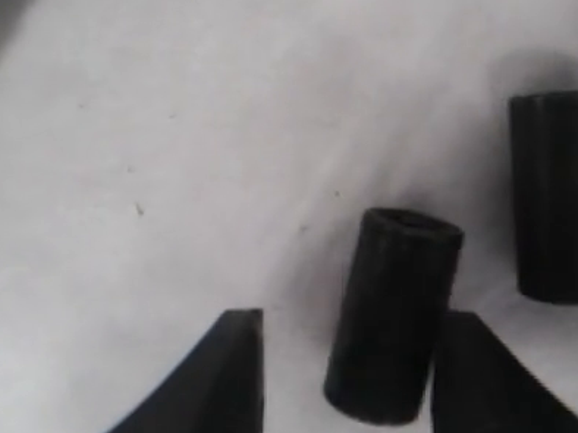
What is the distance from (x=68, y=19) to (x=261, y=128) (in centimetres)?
3.9

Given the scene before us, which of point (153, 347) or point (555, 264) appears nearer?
point (555, 264)

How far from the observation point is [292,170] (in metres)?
0.129

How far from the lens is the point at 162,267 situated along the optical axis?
5.31 inches

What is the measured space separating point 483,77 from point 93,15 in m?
0.069

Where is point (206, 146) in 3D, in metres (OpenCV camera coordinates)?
(-0.015, -0.013, 0.130)

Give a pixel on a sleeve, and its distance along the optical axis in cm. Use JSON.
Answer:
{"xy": [390, 313], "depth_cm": 10.9}

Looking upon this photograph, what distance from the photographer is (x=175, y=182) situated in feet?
0.433

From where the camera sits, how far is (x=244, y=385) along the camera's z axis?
10.2 cm

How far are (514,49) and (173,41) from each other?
59mm

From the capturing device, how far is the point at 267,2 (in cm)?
12.5

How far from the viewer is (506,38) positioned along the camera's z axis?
0.121 m

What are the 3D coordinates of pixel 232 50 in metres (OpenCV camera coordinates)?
(-0.010, -0.029, 0.127)

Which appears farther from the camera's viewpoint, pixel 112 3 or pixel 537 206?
pixel 112 3

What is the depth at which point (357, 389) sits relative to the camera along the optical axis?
0.368 feet

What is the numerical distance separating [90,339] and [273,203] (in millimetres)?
43

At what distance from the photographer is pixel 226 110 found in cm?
12.9
